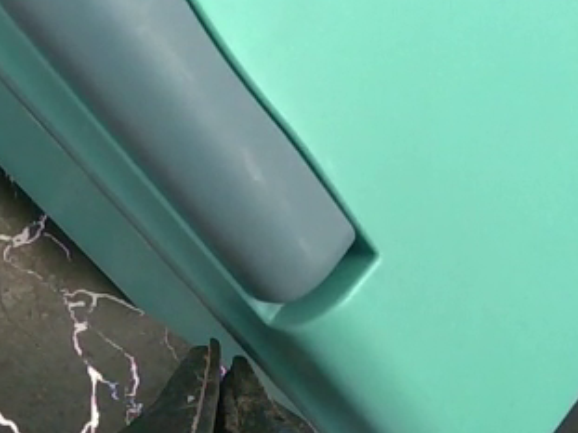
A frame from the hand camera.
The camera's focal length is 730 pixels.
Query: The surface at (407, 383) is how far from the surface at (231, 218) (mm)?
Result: ~46 mm
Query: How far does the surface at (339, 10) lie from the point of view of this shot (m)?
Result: I'd say 0.106 m.
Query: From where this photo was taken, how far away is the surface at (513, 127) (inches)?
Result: Estimated at 5.1 in.
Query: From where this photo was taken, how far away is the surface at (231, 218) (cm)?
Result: Depth: 10.5 cm.
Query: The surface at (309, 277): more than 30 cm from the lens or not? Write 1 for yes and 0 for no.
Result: 0
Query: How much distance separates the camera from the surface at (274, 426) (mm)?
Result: Somewhere near 100 mm.
